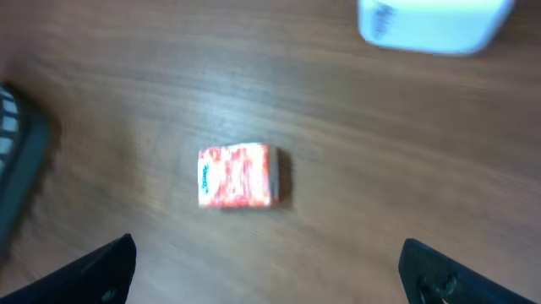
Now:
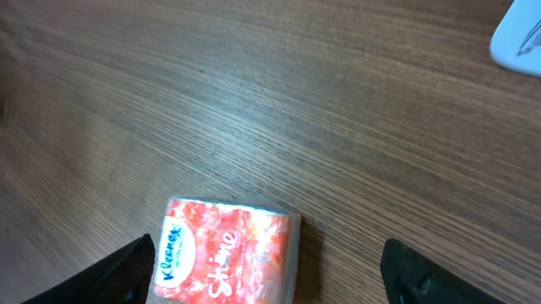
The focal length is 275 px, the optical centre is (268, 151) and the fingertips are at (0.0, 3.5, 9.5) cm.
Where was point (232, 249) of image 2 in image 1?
[240, 169]
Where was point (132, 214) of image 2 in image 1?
[174, 171]
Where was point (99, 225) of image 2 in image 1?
[152, 184]
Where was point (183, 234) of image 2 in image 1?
[210, 168]
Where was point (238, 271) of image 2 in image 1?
[245, 179]
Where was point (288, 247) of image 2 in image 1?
[270, 162]
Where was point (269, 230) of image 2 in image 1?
[258, 153]
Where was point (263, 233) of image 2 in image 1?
[255, 155]
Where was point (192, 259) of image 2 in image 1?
[218, 179]
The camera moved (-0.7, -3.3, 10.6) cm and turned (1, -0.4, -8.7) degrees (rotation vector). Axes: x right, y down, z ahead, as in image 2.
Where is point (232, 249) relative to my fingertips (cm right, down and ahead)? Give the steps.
Match in image 1: (240, 169)
Lens distortion: small
With the camera's turn undone = (240, 169) rotated by (-1, 0.4, 8.7) degrees = (239, 169)
Parallax in y = 169 − 249 = -80 px
Pixels from centre = 169 − 151 = 18 px
Depth = (focal length × move down − pixels from centre × move ahead) ÷ parallax = (275 × (-3.3) − 18 × 10.6) ÷ (-80) = (-907.5 − 190.8) ÷ (-80) = -1098.3 ÷ (-80) = 13.7 cm
Right of the camera = (x − centre x) × depth ÷ focal length = (232 − 268) × 13.7 ÷ 275 = -1.8 cm
Down from the camera = (y − centre y) × depth ÷ focal length = (249 − 151) × 13.7 ÷ 275 = 4.9 cm
From the fingertips = (right, down, depth) − fingertips = (-1.8, 4.9, 13.7) − (0.0, 3.5, 9.5) = (-1.8, 1.4, 4.2) cm
Between the fingers? no
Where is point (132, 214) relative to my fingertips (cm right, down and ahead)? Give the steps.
Match in image 1: (174, 171)
Lens distortion: small
With the camera's turn undone = (174, 171) rotated by (-1, 0.4, 8.7) degrees = (174, 161)
Parallax in y = 161 − 214 = -53 px
Pixels from centre = 161 − 151 = 10 px
Depth = (focal length × move down − pixels from centre × move ahead) ÷ parallax = (275 × (-3.3) − 10 × 10.6) ÷ (-53) = (-907.5 − 106) ÷ (-53) = -1013.5 ÷ (-53) = 19.1 cm
Right of the camera = (x − centre x) × depth ÷ focal length = (132 − 268) × 19.1 ÷ 275 = -9.4 cm
Down from the camera = (y − centre y) × depth ÷ focal length = (214 − 151) × 19.1 ÷ 275 = 4.4 cm
From the fingertips = (right, down, depth) − fingertips = (-9.4, 4.4, 19.1) − (0.0, 3.5, 9.5) = (-9.4, 0.9, 9.6) cm
Between the fingers? no
